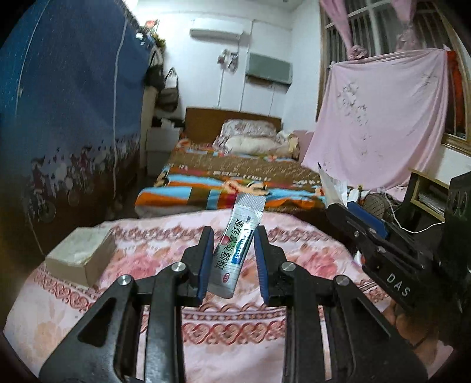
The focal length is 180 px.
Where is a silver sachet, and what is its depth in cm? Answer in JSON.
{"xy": [238, 244], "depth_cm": 11.6}
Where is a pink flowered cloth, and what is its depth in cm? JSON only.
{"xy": [305, 253], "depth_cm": 28.6}
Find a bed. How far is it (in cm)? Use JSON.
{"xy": [235, 174], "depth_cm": 121.3}
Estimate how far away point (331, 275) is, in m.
0.233
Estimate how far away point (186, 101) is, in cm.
233.0
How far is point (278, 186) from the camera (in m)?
1.066
